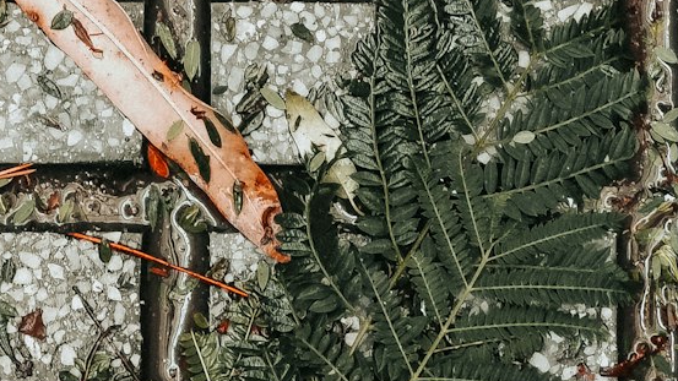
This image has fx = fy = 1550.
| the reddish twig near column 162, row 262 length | 52 mm |
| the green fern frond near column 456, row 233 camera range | 400 mm |
